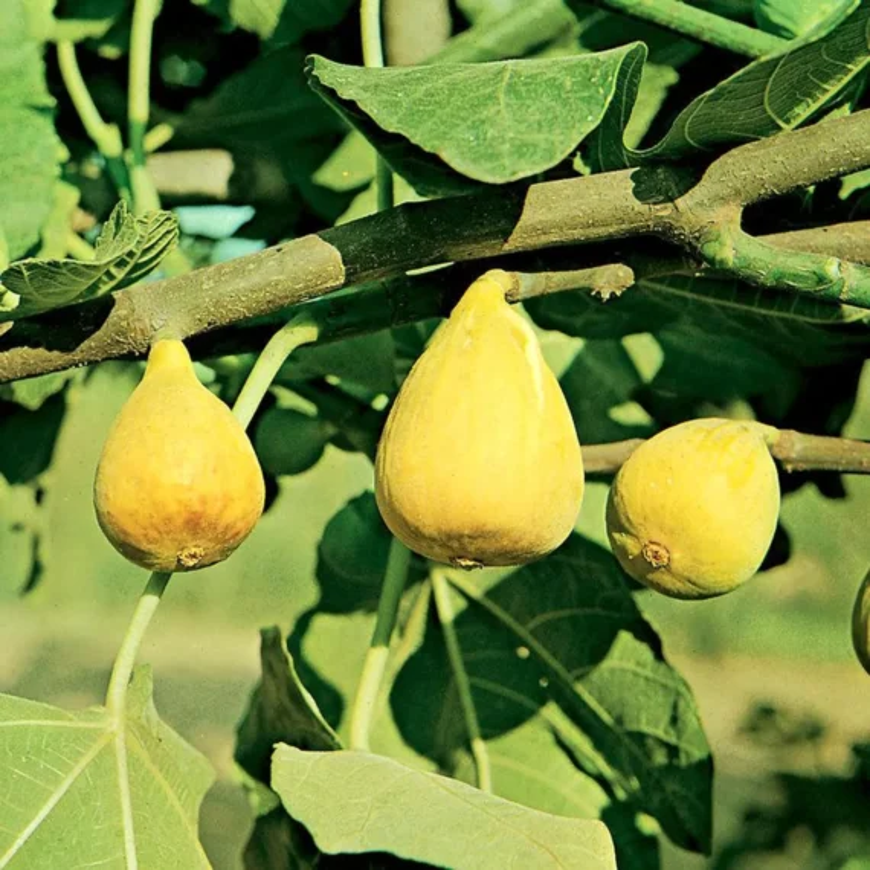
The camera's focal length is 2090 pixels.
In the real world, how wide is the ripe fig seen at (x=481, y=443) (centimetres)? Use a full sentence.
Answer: The span of the ripe fig seen at (x=481, y=443) from edge to edge is 5.0 cm.
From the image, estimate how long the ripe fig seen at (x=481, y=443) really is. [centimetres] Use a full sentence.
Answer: End to end, the ripe fig seen at (x=481, y=443) spans about 7.3 cm.
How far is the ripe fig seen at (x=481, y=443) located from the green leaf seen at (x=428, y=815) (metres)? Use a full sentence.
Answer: The straight-line distance between the ripe fig seen at (x=481, y=443) and the green leaf seen at (x=428, y=815) is 0.110 m.
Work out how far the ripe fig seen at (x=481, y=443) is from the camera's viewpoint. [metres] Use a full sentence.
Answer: The estimated depth of the ripe fig seen at (x=481, y=443) from the camera is 0.520 m.
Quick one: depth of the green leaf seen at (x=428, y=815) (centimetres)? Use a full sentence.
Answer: Looking through the camera, the green leaf seen at (x=428, y=815) is about 56.3 cm away.
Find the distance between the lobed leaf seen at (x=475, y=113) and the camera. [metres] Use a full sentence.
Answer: Seen from the camera, the lobed leaf seen at (x=475, y=113) lies at a depth of 0.513 m.
